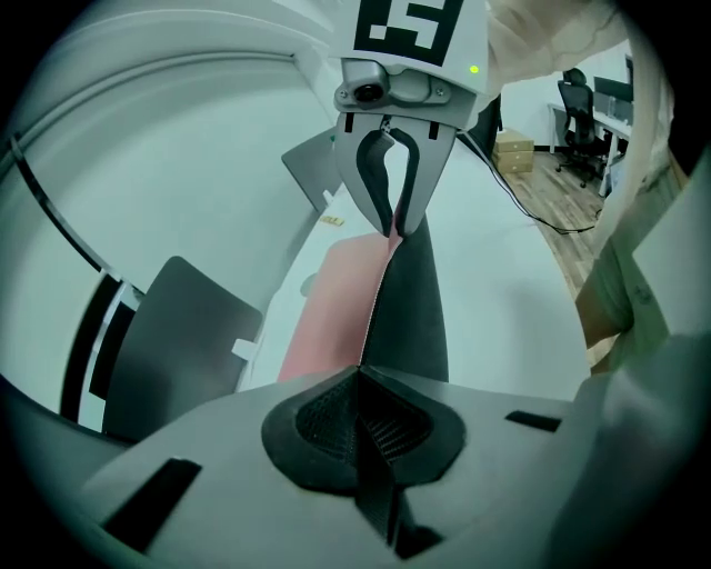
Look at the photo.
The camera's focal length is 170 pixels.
The range from the camera to pixel (x=467, y=158) is 17.7 inches.
Of pixel (x=304, y=336) and pixel (x=323, y=222), the one in front from the camera's view is pixel (x=304, y=336).
The segment joining pixel (x=296, y=301) and pixel (x=202, y=251) has a length of 16.5 inches.
Of the pair pixel (x=202, y=251) and pixel (x=436, y=263), the one farther out is pixel (x=202, y=251).
The depth at pixel (x=450, y=172) is 16.9 inches.
